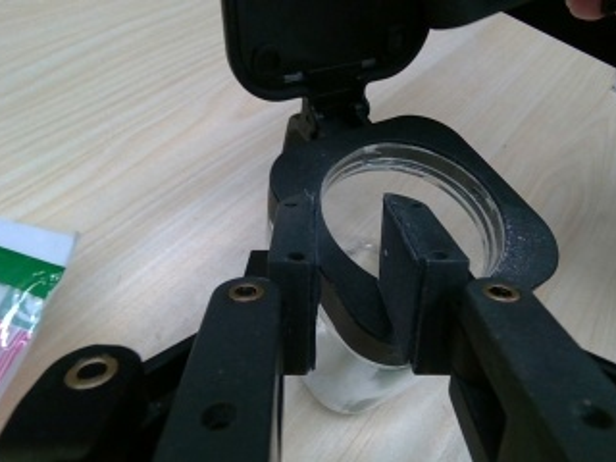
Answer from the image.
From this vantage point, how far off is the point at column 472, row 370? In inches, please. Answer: About 2.9 in
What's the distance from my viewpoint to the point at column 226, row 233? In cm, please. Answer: About 21.0 cm
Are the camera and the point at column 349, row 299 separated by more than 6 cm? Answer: Yep
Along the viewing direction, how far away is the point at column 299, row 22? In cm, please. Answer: About 12.4 cm
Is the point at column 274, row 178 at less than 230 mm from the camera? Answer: Yep
